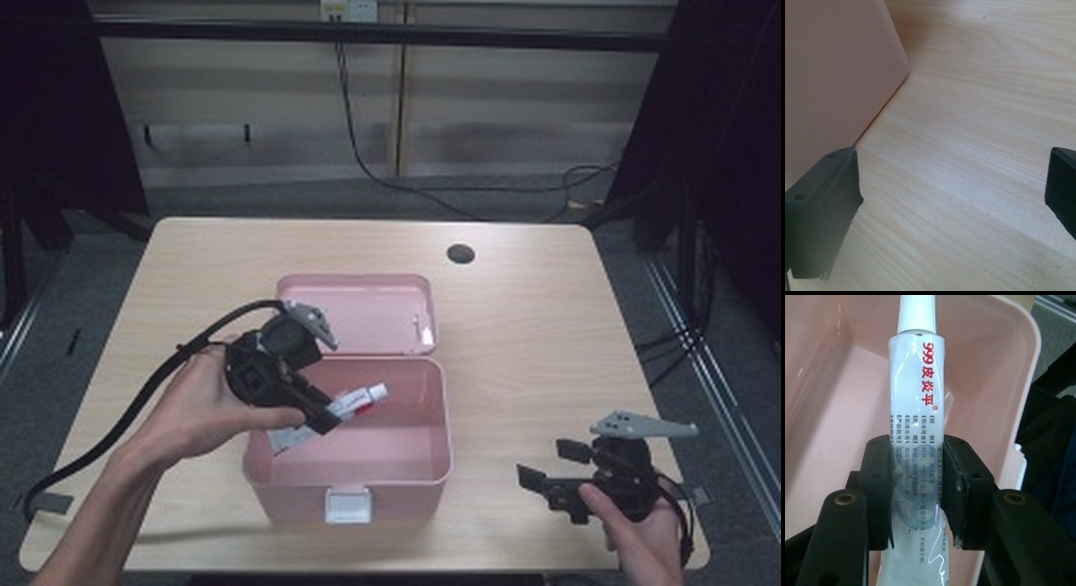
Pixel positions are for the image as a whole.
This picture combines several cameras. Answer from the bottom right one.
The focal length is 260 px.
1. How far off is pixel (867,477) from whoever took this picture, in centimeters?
It's roughly 7.5 centimeters from the lens.
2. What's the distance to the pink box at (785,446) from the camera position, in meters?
Somewhere near 0.229 meters.
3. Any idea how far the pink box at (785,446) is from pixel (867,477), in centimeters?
Around 19.4 centimeters.
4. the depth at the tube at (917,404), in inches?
3.9 inches, roughly.
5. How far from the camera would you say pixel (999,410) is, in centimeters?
Approximately 19.2 centimeters.
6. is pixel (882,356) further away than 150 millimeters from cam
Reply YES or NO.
YES
